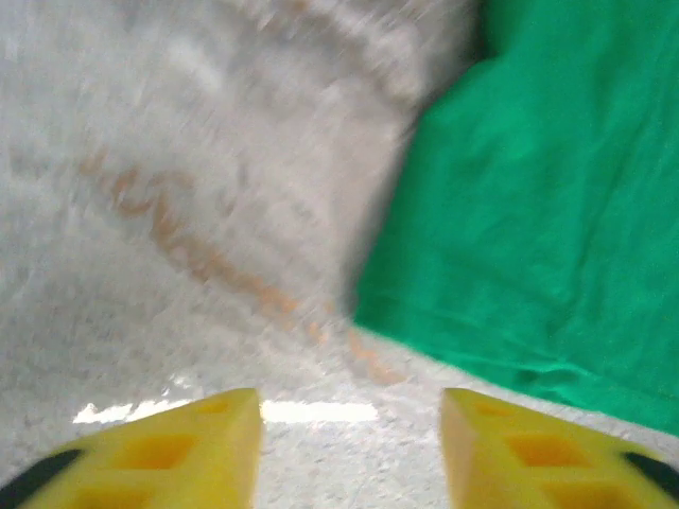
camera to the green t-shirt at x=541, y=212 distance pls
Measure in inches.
6.5in
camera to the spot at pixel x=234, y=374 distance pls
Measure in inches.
5.0in
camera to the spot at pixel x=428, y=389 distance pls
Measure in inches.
6.4in
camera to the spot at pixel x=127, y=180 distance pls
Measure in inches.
4.3in
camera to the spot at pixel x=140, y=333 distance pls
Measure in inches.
4.5in
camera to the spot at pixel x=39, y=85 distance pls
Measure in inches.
3.9in
